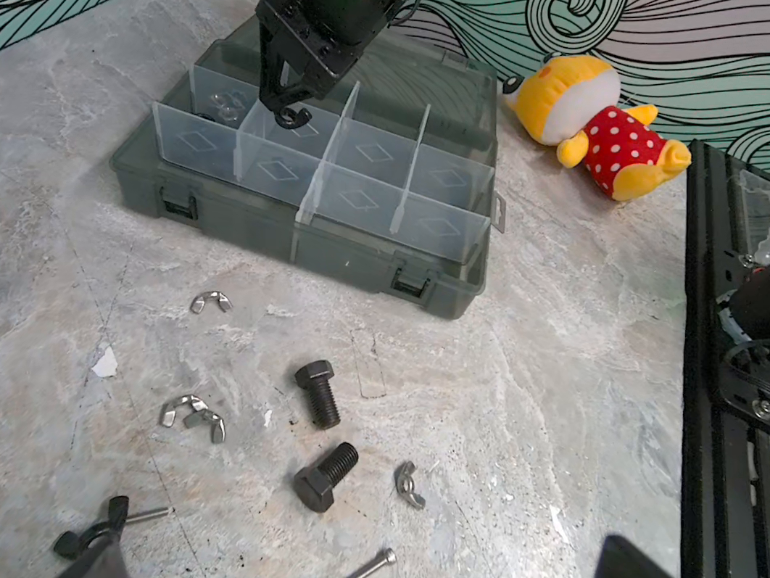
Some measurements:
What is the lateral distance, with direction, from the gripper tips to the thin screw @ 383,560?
1.2 centimetres to the right.

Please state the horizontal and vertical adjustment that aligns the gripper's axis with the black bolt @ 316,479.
2.8 centimetres to the left, 14.3 centimetres down.

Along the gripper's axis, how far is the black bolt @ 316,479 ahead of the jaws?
Approximately 14.4 centimetres.

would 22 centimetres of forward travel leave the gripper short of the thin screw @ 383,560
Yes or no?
No.

